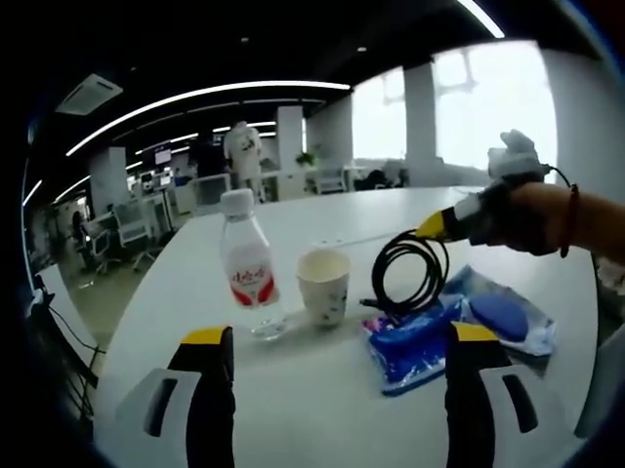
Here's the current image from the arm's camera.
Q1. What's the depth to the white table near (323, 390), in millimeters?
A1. 166 mm from the camera.

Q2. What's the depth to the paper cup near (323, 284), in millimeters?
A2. 210 mm from the camera.

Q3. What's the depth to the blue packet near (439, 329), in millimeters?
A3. 205 mm from the camera.

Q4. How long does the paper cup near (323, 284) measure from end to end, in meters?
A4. Estimated 0.097 m.

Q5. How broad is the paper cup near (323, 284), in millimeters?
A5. I'd put it at 54 mm.

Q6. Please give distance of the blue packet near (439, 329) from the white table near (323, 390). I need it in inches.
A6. Approximately 5.8 in.

